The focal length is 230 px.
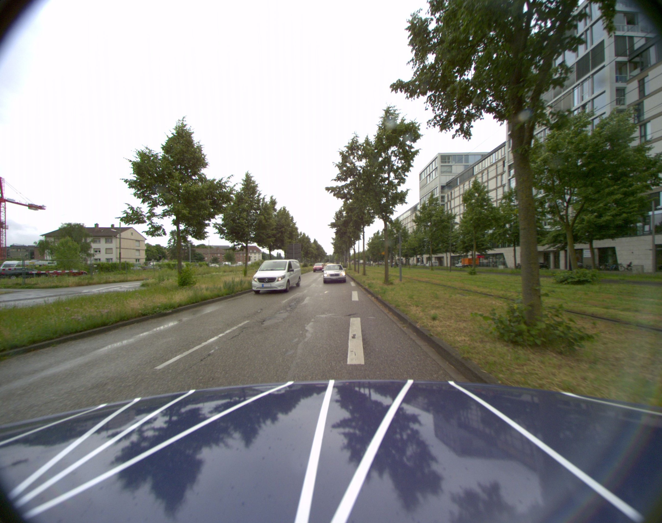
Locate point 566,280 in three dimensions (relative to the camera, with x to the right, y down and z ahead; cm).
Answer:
(1358, 97, 1347)

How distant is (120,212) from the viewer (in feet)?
39.4

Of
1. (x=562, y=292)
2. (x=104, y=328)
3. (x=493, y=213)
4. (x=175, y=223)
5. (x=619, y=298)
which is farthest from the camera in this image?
(x=493, y=213)

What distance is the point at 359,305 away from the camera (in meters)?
9.50

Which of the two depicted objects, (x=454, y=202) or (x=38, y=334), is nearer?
(x=38, y=334)

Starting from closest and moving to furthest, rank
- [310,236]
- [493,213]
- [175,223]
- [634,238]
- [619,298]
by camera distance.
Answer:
[619,298], [175,223], [493,213], [634,238], [310,236]

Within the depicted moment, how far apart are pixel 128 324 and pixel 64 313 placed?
2.09 metres

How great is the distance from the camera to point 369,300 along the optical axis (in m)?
10.4

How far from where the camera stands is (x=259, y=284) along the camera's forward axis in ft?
40.0

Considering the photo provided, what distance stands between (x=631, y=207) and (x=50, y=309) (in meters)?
39.3

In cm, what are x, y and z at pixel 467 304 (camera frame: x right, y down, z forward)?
(499, 149, 858)

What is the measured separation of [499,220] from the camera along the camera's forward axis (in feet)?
74.3

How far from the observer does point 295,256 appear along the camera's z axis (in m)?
38.4

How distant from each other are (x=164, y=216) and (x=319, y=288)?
32.6ft

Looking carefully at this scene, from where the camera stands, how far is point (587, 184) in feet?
40.5

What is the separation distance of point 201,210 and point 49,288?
12.9 meters

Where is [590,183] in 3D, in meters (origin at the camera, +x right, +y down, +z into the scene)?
(14.45, -4.50, 13.03)

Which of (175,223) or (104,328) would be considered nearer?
(104,328)

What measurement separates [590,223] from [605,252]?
21.3m

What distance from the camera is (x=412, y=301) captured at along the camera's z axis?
9.10m

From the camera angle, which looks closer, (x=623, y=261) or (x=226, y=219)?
(x=226, y=219)

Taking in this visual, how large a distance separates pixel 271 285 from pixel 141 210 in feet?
27.6

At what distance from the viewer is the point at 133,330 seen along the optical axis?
20.7 ft
